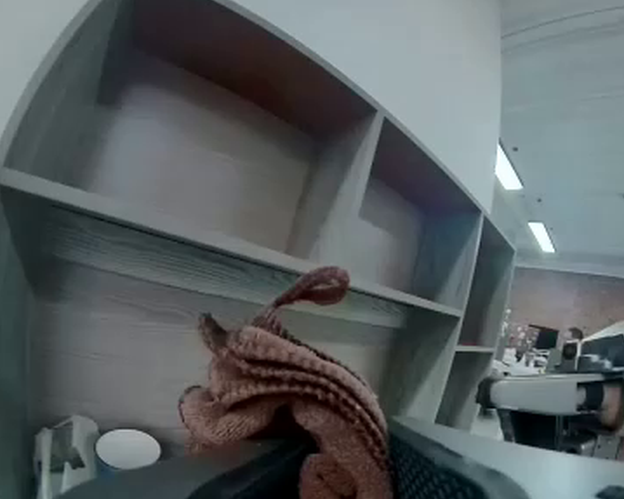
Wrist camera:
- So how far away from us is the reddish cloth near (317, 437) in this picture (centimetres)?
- about 7.4 centimeters
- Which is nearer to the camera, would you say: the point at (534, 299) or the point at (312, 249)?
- the point at (312, 249)
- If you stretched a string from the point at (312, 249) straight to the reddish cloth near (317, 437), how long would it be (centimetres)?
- about 26.3 centimeters
